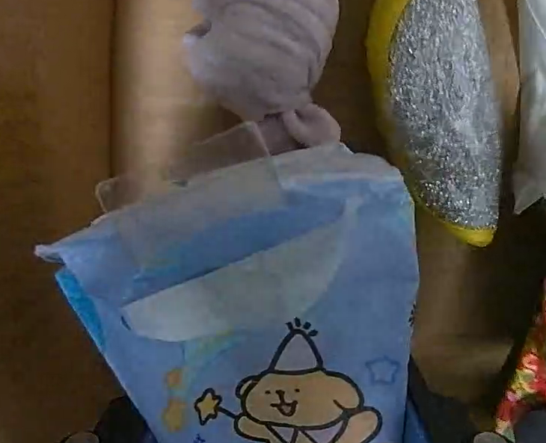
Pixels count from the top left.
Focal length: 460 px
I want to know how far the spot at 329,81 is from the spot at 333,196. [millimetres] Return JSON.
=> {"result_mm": 101}
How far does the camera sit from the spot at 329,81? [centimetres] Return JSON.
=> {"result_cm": 16}
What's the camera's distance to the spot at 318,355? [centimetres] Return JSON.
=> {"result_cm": 8}
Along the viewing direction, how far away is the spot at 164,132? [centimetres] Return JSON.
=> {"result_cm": 17}
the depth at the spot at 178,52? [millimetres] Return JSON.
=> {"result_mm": 164}
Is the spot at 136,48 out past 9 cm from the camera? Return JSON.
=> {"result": true}
